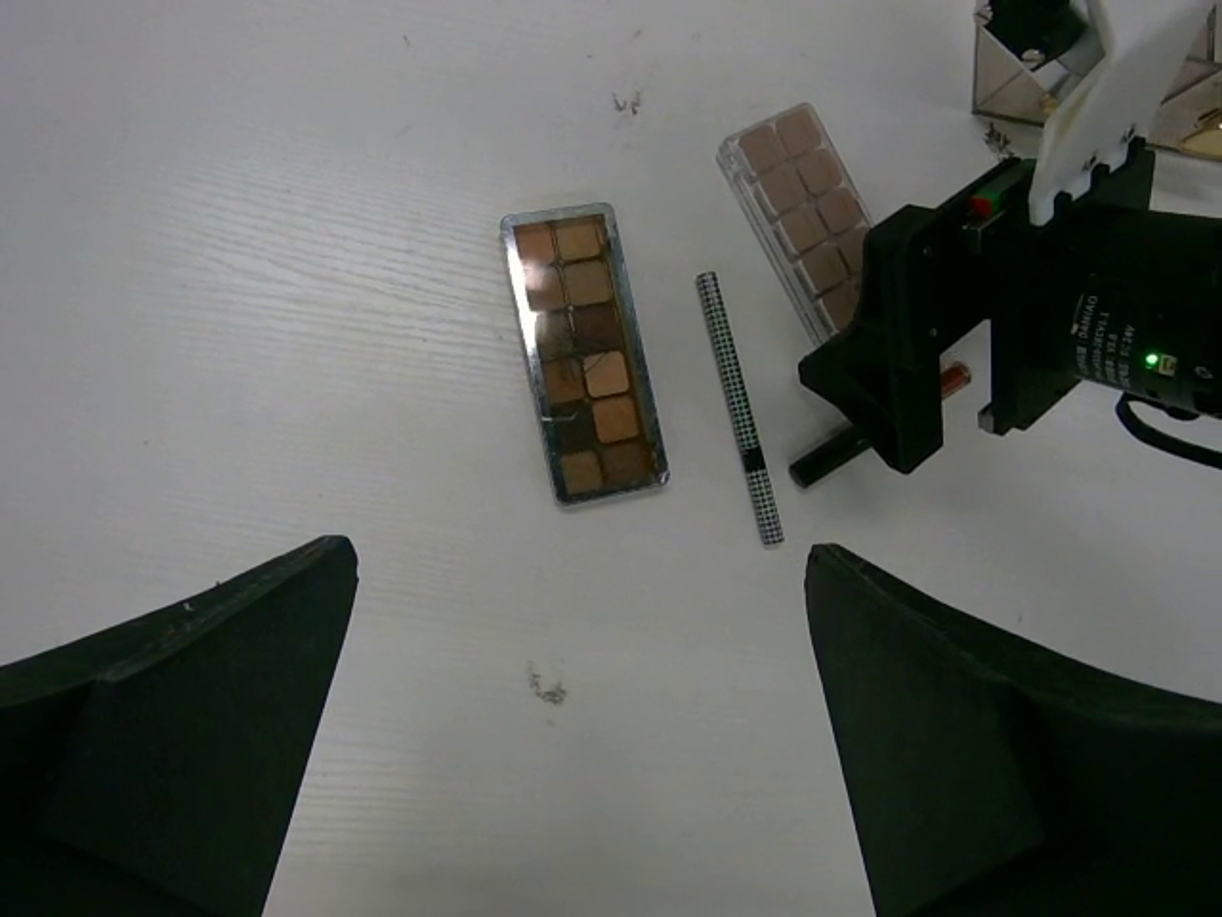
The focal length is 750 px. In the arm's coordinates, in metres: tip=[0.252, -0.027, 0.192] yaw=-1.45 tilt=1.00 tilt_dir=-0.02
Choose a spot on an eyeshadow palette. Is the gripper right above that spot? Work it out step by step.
Eyeshadow palette: pixel (587, 371)
Where the gripper would land: (506, 552)
Gap right in the image ≈ 0.034 m
Gap up in the image ≈ 0.080 m
Image right, in the arm's axes = (cos(yaw), sin(yaw)) = (cos(-1.45), sin(-1.45)) = (0.121, -0.993)
Image up, in the arm's axes = (-sin(yaw), cos(yaw)) = (0.993, 0.121)
Move = gap right × image right + gap up × image up = 0.034 × (0.121, -0.993) + 0.080 × (0.993, 0.121) = (0.084, -0.024) m
New position = tip + move = (0.252, -0.027) + (0.084, -0.024) = (0.336, -0.051) m
Length of the move = √(0.084² + (-0.024)²) = 0.087 m
Lined up (within 0.02 m)? 0.087 ≥ 0.02, so no
